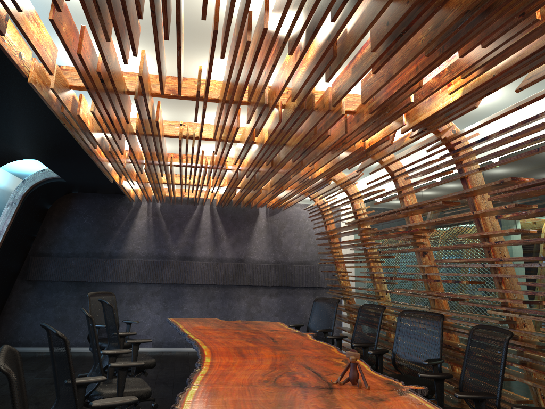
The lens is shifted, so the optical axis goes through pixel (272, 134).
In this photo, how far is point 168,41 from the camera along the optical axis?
4.20 metres

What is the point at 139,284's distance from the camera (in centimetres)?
953

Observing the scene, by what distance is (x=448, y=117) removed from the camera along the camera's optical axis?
156 inches

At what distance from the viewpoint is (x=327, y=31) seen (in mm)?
2847

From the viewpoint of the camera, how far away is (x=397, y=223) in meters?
8.43

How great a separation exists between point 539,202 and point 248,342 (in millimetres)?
3574

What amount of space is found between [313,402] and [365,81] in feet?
7.52

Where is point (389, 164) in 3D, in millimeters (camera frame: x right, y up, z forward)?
(1356, -345, 5392)

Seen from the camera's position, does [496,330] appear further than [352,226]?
No

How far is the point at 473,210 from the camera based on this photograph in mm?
4461

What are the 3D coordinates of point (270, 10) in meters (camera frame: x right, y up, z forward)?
(-0.01, 0.97, 3.65)

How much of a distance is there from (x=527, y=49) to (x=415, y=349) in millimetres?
3507

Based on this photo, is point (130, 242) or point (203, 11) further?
point (130, 242)

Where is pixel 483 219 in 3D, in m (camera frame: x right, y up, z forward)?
(1.99, -0.80, 4.39)

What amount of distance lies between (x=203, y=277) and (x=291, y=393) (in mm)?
6925

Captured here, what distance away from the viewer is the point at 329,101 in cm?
393

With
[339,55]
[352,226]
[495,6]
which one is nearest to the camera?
[495,6]

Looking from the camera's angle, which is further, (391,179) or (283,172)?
(283,172)

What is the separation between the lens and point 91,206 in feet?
32.0

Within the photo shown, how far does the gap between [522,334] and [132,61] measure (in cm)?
425

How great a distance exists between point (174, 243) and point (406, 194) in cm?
603

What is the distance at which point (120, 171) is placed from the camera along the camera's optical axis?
7005 millimetres

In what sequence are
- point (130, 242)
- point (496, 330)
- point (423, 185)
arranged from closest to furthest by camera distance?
point (496, 330), point (423, 185), point (130, 242)
